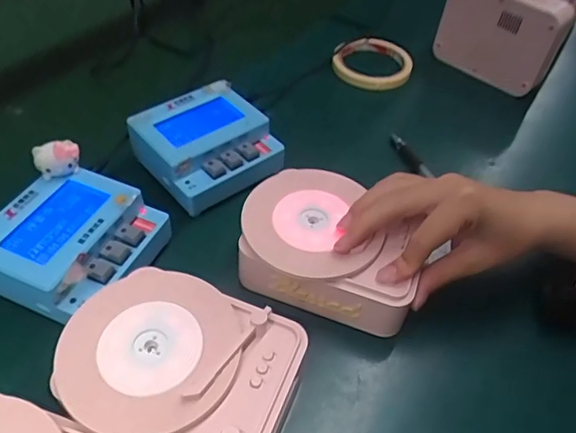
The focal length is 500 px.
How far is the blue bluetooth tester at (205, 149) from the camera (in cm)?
43.5
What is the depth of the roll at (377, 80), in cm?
58.6
